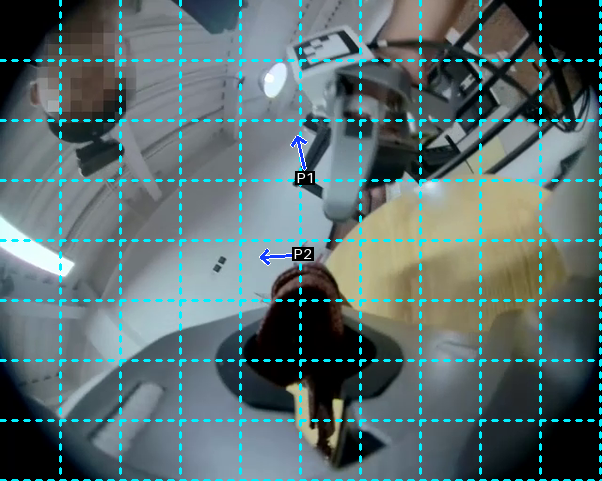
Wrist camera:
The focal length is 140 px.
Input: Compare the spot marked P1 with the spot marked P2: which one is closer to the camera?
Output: It looks like the spot marked P2 is nearer.
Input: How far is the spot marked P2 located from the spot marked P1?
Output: Estimated: 9.6 feet.
